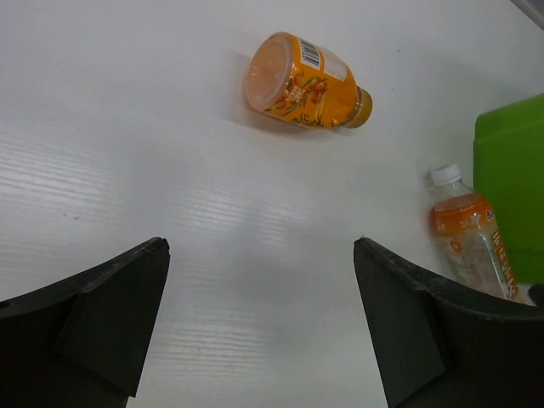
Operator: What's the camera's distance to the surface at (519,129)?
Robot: 405 mm
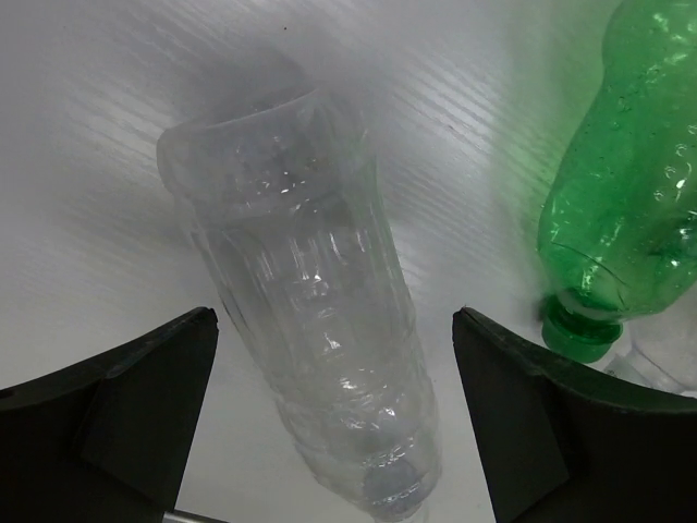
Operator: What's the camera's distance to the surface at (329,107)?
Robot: 152 mm
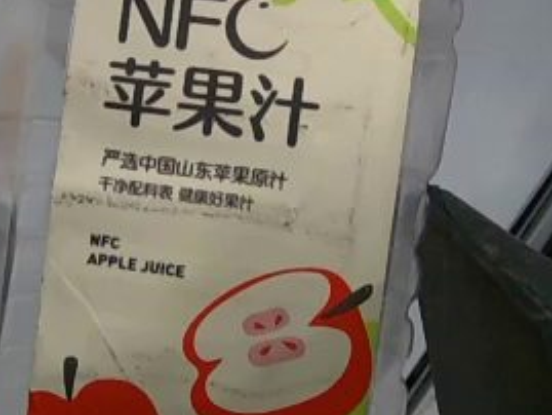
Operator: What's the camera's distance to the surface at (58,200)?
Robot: 120 mm
